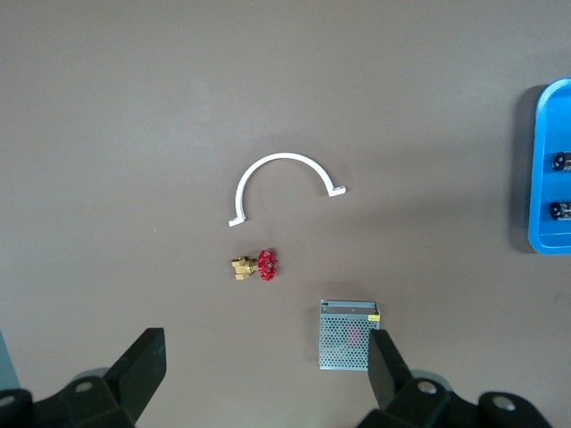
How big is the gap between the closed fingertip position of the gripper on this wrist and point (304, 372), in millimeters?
544

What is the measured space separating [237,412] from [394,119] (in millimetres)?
623

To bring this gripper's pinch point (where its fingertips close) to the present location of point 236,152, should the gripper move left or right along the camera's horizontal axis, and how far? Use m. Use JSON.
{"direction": "left", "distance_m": 0.075}

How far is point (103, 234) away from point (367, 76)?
0.528 m

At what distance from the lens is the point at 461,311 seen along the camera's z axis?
0.604 m

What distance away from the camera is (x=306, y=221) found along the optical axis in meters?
0.590

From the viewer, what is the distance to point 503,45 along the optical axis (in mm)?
507

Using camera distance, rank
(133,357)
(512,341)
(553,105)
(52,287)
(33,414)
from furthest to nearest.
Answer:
(52,287), (512,341), (553,105), (133,357), (33,414)

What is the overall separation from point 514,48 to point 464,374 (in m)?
0.552

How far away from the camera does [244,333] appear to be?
2.120 ft

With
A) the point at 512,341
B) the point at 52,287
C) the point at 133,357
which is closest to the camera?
the point at 133,357

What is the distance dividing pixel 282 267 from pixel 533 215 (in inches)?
16.02

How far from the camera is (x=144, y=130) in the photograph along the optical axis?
0.576 meters

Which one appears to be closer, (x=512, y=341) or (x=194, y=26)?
(x=194, y=26)

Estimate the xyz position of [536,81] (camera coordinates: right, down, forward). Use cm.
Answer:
(37.3, -20.5, 51.5)

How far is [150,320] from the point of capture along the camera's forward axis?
655 millimetres

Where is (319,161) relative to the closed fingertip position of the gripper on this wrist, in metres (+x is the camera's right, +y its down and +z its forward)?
(0.062, -0.154, 0.402)

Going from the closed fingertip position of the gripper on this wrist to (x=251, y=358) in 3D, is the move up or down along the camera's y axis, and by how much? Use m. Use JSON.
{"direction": "down", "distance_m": 0.205}

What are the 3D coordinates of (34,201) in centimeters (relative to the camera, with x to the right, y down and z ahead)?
(-45.9, -2.9, 61.9)

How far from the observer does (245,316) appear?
63.9 cm

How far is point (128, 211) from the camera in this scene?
610 millimetres

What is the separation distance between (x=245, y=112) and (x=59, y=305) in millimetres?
516

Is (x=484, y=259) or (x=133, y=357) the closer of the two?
(x=133, y=357)

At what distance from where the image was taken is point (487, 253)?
57.8 centimetres

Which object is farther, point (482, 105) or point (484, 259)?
point (484, 259)

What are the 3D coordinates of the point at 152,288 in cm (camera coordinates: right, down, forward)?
(-25.3, 13.1, 64.0)

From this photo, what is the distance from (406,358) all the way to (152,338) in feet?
1.973
